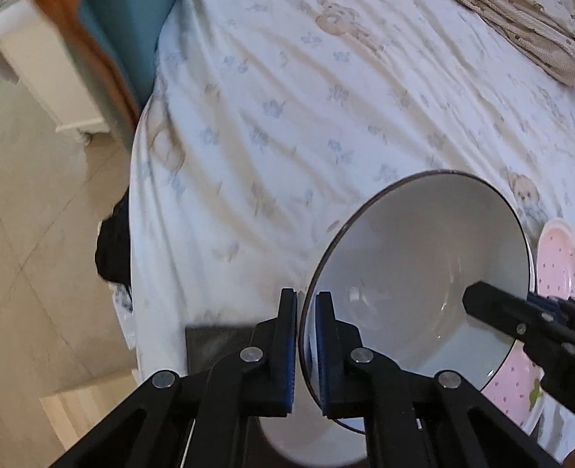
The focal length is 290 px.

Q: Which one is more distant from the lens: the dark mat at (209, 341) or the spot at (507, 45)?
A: spot at (507, 45)
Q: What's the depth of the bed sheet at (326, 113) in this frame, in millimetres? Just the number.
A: 295
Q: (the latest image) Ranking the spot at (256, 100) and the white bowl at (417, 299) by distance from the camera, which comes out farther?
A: spot at (256, 100)
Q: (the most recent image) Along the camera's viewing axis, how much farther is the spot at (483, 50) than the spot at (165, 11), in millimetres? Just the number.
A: 136
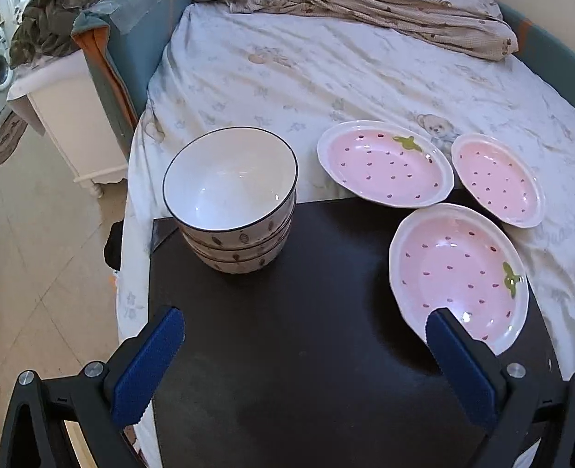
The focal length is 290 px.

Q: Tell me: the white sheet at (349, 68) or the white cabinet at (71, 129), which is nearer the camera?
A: white sheet
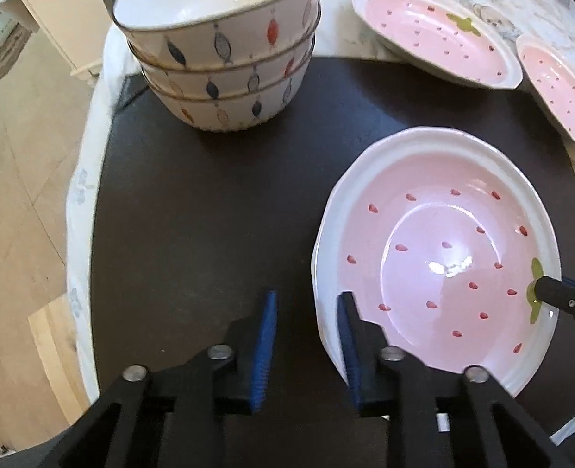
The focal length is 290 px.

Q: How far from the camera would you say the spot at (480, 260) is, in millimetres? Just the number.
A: 172
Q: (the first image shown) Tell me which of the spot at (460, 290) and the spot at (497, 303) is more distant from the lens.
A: spot at (460, 290)
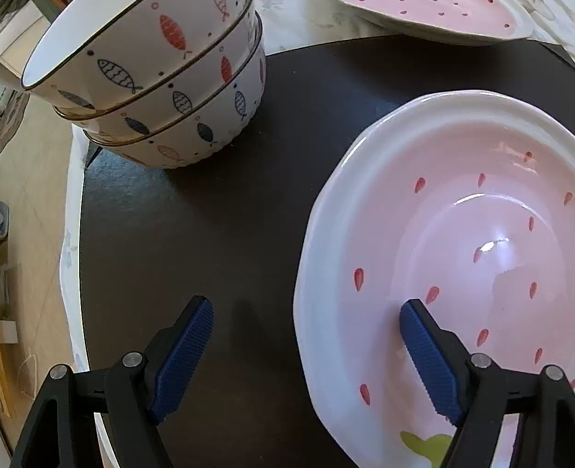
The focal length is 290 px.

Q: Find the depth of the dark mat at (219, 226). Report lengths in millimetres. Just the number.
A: 153
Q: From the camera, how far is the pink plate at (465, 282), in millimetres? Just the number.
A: 111
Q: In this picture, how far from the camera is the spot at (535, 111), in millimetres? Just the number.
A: 99
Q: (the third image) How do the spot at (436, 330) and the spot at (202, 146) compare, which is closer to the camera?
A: spot at (436, 330)
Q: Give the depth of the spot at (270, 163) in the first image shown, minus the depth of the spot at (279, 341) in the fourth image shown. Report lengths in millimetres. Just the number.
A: 138
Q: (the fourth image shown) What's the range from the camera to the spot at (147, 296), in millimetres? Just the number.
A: 151
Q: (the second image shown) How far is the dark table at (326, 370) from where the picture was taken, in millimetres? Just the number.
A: 250
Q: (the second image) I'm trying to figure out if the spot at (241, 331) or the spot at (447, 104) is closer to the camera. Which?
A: spot at (241, 331)
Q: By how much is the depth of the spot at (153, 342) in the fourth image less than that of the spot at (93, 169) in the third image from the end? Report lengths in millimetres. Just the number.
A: 703
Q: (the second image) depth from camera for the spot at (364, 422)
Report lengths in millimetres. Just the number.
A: 222
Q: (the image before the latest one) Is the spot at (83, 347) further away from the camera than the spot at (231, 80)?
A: Yes.
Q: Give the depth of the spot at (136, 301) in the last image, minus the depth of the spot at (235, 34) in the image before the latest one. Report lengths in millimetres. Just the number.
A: 57
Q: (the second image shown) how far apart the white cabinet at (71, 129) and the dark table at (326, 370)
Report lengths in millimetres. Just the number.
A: 880
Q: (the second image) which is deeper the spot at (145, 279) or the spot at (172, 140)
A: spot at (172, 140)
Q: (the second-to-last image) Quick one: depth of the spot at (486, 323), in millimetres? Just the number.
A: 161
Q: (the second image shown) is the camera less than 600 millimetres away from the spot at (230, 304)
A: Yes.
